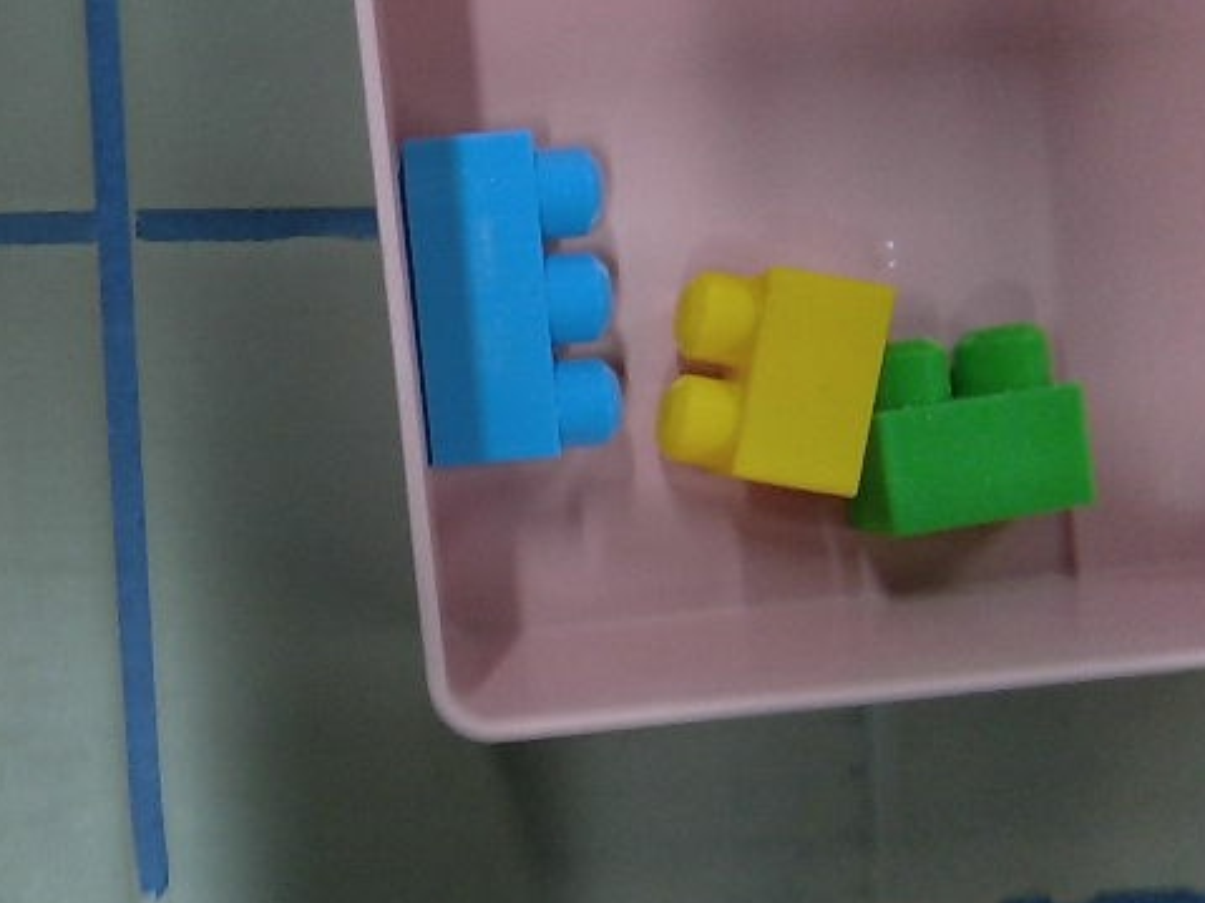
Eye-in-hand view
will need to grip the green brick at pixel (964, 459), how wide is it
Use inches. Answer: 2.6
